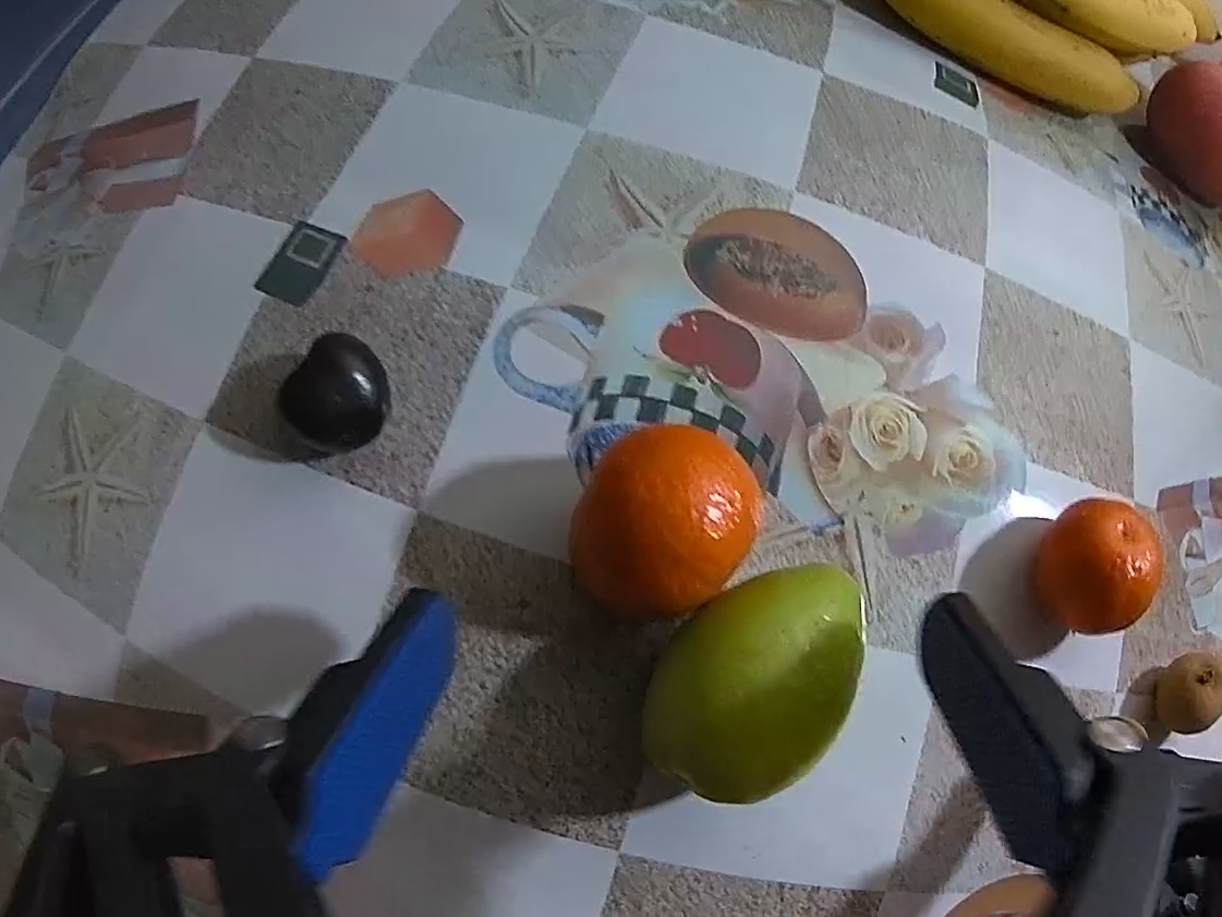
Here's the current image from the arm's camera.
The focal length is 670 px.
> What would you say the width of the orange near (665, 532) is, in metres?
0.034m
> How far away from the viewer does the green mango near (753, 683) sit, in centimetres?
11.1cm
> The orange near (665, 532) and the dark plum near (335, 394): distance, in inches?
3.1in
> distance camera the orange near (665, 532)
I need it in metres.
0.118m
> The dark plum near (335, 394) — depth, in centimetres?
13.2cm
